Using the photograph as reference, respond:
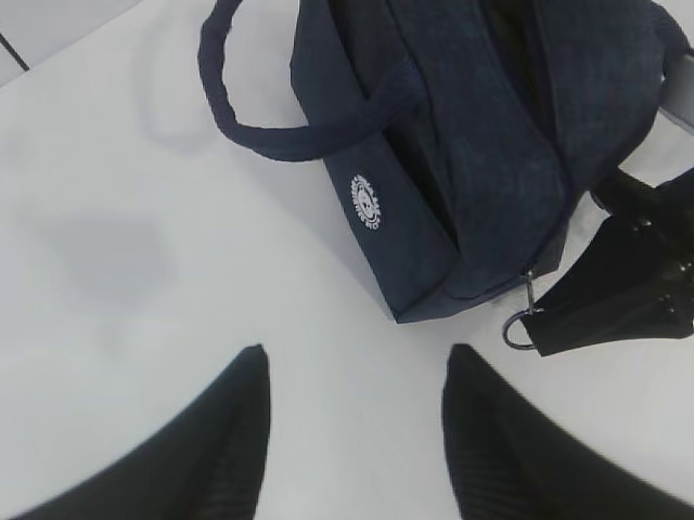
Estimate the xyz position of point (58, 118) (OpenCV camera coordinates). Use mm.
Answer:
(-218, -94, 407)

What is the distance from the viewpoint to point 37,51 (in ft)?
1.37

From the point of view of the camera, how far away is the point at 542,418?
0.09 metres

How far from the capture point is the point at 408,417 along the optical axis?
13.02 inches

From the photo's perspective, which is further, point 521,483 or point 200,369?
point 200,369

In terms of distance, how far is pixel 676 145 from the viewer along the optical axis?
40.5 centimetres

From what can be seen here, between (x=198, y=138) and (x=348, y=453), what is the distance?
247mm

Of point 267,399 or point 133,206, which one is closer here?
point 267,399

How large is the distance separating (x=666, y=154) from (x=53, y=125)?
459 mm

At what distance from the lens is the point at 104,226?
37.6 centimetres

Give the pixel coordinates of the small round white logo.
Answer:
(365, 204)

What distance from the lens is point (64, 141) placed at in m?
0.40

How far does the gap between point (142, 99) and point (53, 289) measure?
157mm

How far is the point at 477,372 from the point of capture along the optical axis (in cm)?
10.2

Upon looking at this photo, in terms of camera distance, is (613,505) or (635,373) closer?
(613,505)

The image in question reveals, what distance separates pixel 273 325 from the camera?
351mm

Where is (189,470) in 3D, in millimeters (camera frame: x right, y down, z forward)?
(-21, 31, 72)

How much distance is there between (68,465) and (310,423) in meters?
0.14
